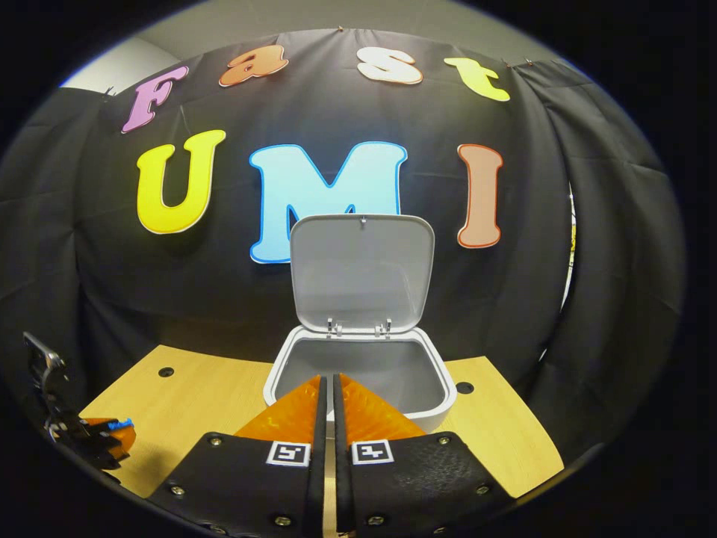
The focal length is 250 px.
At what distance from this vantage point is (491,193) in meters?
0.510

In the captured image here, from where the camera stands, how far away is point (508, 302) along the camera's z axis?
1.986 ft

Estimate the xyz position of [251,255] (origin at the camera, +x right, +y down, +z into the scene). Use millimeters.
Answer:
(-233, -36, 481)

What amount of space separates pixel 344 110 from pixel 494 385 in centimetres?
89.9

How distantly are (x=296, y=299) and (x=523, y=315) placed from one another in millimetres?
692

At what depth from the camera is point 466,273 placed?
56.7cm

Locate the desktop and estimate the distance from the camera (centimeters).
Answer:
(199,404), 38.5 centimeters

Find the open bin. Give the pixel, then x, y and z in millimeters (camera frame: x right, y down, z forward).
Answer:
(363,367), at (13, 193, 381)

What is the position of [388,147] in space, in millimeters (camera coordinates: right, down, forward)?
(77, -307, 467)

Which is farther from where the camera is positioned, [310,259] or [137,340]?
[137,340]

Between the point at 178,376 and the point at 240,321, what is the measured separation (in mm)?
287

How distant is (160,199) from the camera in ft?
1.370

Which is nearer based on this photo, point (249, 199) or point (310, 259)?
point (310, 259)

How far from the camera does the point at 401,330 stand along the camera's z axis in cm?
35.7

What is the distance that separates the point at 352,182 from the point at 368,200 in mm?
54

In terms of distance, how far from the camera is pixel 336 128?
45.1 centimetres

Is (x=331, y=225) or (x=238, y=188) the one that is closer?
(x=331, y=225)

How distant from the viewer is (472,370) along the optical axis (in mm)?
609

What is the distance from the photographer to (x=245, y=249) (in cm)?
48.9
